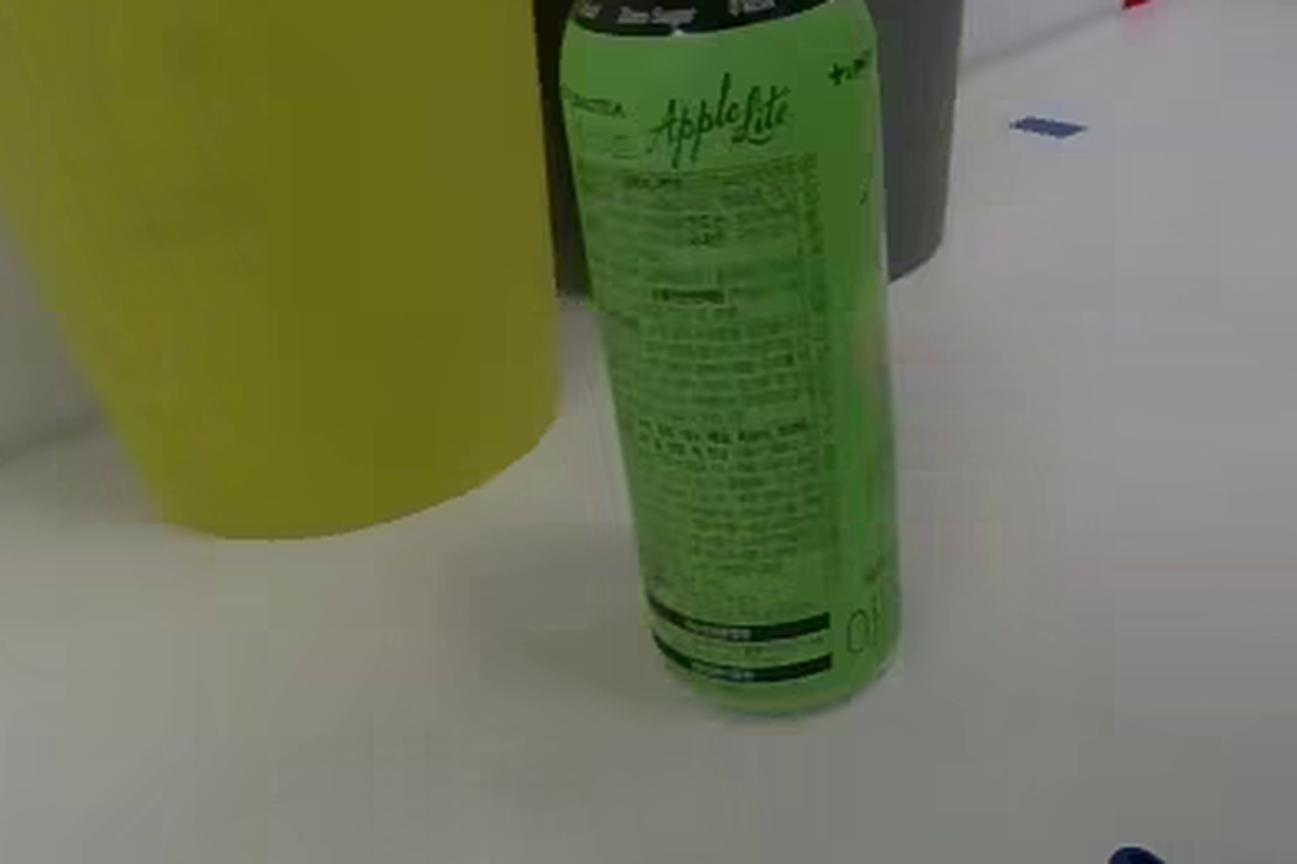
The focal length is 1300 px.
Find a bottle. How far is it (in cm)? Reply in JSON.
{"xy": [722, 114], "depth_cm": 23.8}
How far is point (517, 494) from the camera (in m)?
0.428
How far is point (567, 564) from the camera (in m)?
0.388
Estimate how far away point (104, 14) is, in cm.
32.0
